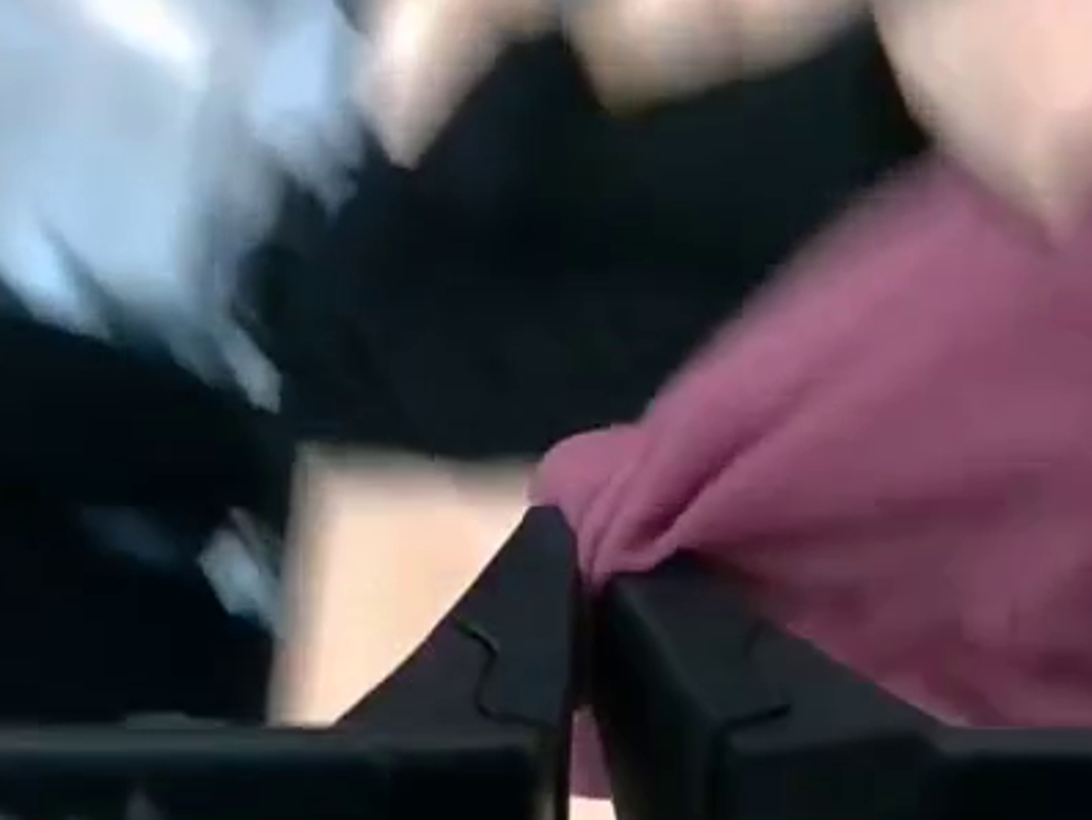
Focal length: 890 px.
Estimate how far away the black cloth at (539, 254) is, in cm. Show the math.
Physical size ≈ 22.2 cm
Edges: (293, 423), (870, 29)
Size in the image = √((870 − 293)² + (423 − 29)²) = 699 px
Distance from the camera = focal length × physical size / size in the image = 890 × 22.2 / 699 = 28.3 cm
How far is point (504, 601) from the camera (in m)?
0.077
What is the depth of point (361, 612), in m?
0.321
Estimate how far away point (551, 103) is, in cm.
26.5
